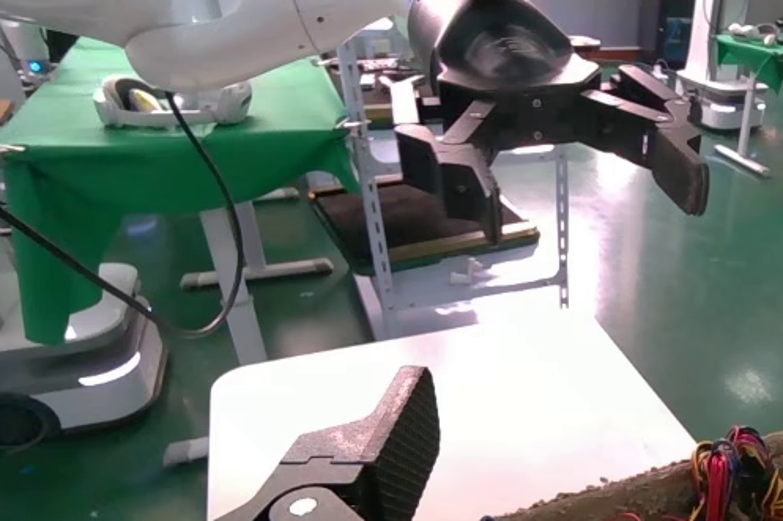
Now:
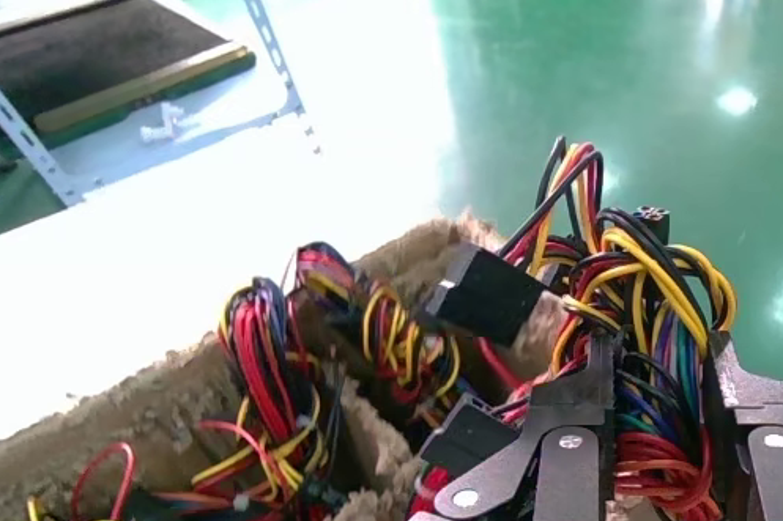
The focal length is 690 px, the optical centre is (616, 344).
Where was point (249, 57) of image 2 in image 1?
[535, 235]
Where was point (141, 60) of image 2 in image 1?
[462, 223]
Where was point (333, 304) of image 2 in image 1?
[744, 466]
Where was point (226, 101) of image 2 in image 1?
[511, 264]
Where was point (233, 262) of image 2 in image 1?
[547, 400]
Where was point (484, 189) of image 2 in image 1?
[681, 377]
